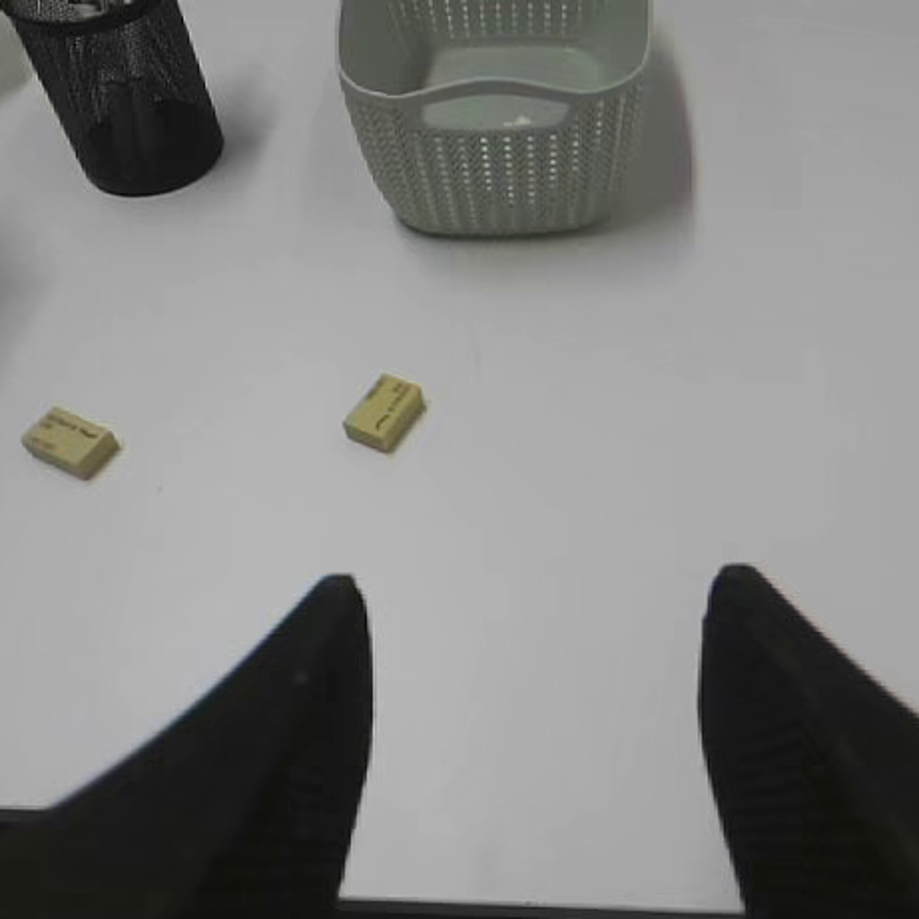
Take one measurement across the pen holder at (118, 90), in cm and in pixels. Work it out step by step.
True span ~ 7.5 cm
Edges: (55, 112), (190, 43)
Span in pixels = sqrt((190 - 55)**2 + (112 - 43)**2) = 152 px
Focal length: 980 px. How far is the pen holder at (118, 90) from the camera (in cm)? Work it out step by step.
Distance = focal length * true span / span in pixels = 980 * 7.5 / 152 = 48.4 cm
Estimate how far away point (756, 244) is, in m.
0.481
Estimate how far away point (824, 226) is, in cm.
48.6
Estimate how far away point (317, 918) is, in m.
0.097
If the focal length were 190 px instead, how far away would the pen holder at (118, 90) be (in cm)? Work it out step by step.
Distance = focal length * true span / span in pixels = 190 * 7.5 / 152 = 9.4 cm
